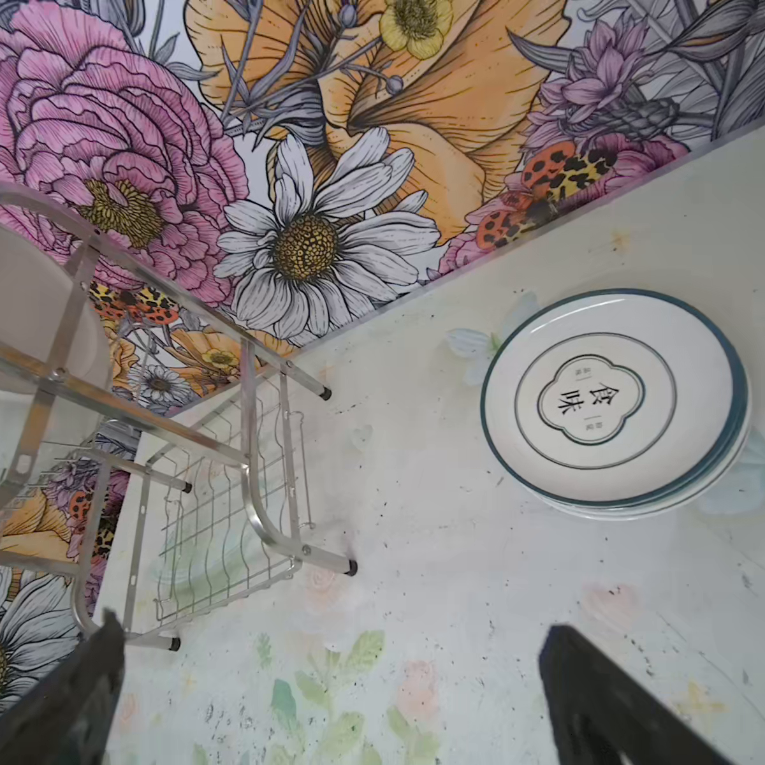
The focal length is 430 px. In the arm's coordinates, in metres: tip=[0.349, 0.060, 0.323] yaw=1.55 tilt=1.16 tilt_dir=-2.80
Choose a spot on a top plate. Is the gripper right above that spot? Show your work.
Top plate: at (614, 394)
Going straight down, the gripper lands at: (602, 678)
Offset right in the picture ≈ 0.070 m
Offset up in the picture ≈ 0.184 m
Picture right, in the arm's axes = (cos(yaw), sin(yaw)) = (cos(1.55), sin(1.55)) = (0.021, 1.000)
Picture up, in the arm's axes = (-sin(yaw), cos(yaw)) = (-1.000, 0.021)
Move = offset right × picture right + offset up × picture up = 0.070 × (0.021, 1.000) + 0.184 × (-1.000, 0.021) = (-0.183, 0.074) m
Goal = tip + move = (0.349, 0.060) + (-0.183, 0.074) = (0.166, 0.134) m
Length of the move = √((-0.183)² + 0.074²) = 0.197 m
Lined up (within 0.02 m)? 0.197 ≥ 0.02, so no
